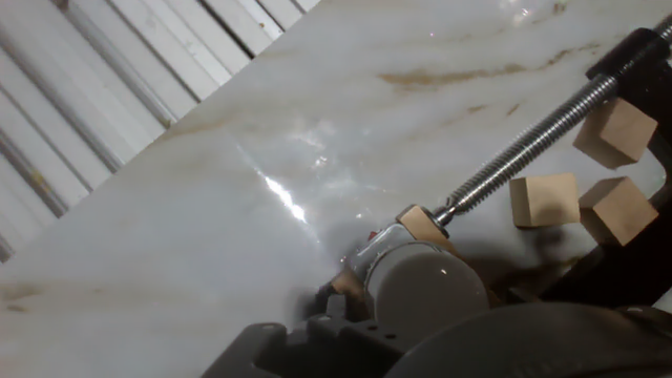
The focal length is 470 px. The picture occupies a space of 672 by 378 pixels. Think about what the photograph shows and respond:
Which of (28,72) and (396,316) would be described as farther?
(28,72)

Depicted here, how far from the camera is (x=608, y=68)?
0.298 meters

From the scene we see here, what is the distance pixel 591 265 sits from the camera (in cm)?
30.1

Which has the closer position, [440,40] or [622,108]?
[622,108]

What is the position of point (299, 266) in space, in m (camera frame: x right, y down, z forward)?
(-0.028, 0.048, 0.306)

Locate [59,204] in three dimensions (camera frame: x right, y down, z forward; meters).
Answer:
(-0.181, 0.008, 0.304)

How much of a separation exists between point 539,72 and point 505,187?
0.262 ft

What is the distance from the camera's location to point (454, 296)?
0.660 ft

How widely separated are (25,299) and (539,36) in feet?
1.220

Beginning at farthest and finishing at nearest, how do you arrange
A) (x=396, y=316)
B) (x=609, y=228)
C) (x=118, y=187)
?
1. (x=118, y=187)
2. (x=609, y=228)
3. (x=396, y=316)

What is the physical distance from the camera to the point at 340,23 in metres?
0.315

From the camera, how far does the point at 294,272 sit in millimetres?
305

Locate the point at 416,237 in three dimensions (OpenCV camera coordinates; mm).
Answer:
(44, 28, 285)

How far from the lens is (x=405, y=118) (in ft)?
1.026

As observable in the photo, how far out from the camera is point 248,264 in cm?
30.5

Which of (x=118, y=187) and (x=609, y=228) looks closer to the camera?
(x=609, y=228)

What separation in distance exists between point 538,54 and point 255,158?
200 millimetres

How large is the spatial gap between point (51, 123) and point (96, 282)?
0.107 metres

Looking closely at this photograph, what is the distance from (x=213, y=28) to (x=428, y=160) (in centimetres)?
16.6

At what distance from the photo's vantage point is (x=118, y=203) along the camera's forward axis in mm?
304

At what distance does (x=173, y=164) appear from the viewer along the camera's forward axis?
30.7 cm

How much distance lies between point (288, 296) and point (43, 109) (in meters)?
0.198

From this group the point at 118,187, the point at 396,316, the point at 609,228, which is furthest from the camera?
the point at 118,187
